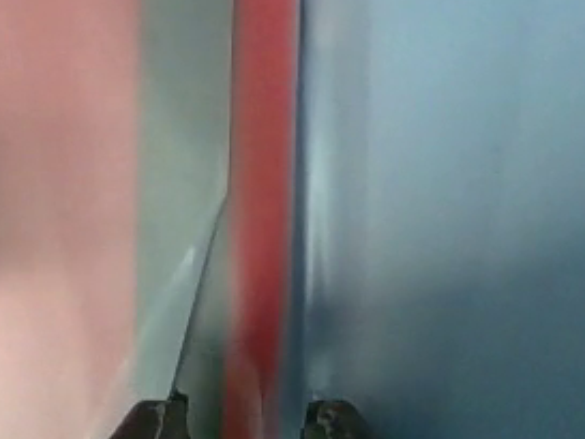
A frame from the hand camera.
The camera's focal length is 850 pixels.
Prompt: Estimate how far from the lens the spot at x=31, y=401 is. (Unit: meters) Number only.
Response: 0.104

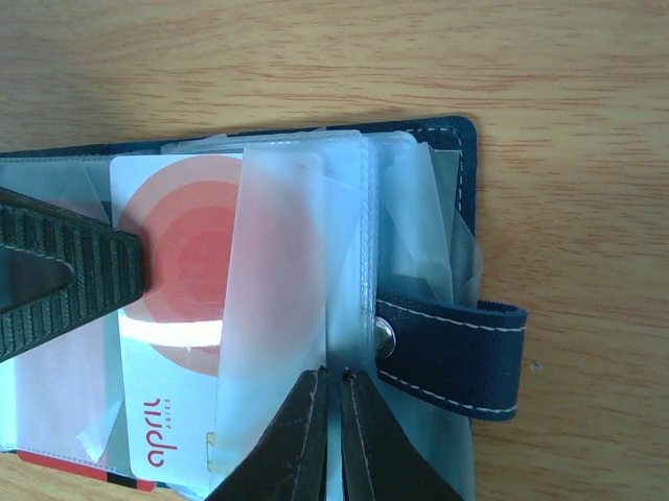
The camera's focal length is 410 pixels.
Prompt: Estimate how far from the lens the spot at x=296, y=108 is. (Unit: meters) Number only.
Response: 0.104

